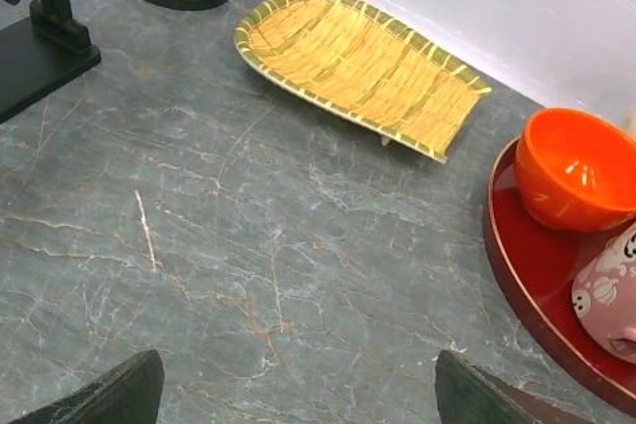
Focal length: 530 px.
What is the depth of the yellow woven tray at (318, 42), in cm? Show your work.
Actual size ~ 20.7 cm
Edge pixels: (257, 7), (463, 122)
Apparent size = sqrt((463 - 257)**2 + (122 - 7)**2) = 236 px
Depth = focal length * actual size / apparent size = 530 * 20.7 / 236 = 46.5 cm
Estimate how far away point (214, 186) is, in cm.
38.0
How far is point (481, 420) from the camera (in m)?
0.112
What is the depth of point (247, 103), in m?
0.438
